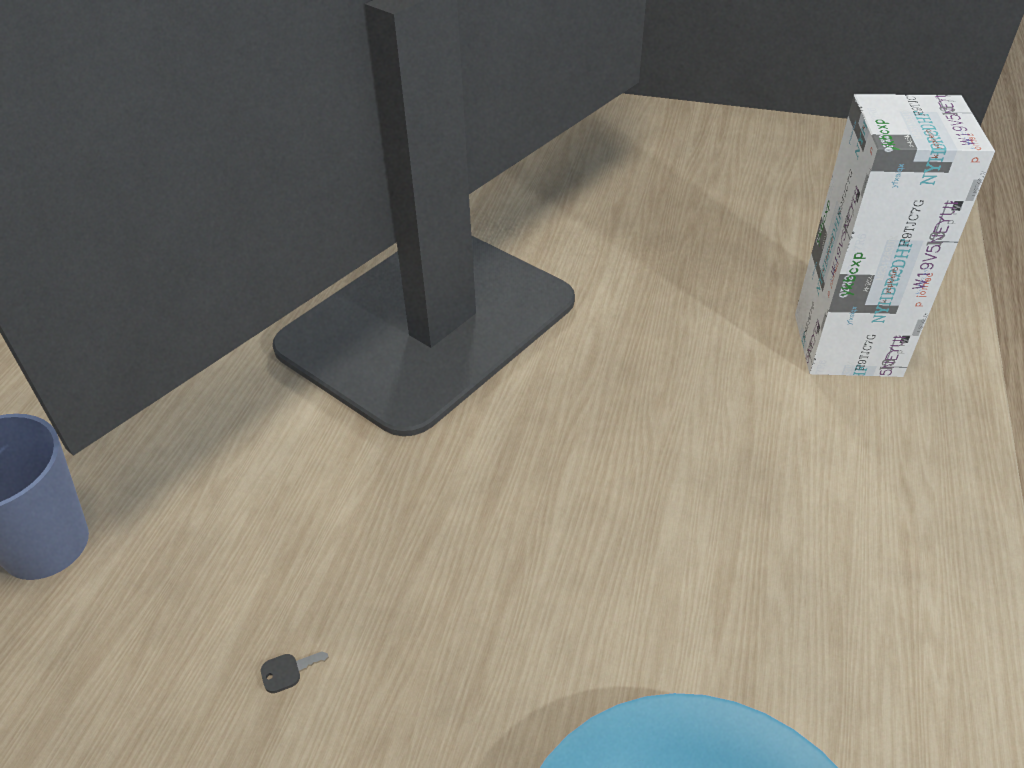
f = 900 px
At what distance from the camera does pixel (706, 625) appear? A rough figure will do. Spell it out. Five hundred fifty-seven millimetres
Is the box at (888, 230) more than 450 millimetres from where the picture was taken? Yes
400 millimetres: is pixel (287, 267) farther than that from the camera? Yes
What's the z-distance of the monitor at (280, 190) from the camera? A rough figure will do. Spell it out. Five hundred sixty-three millimetres
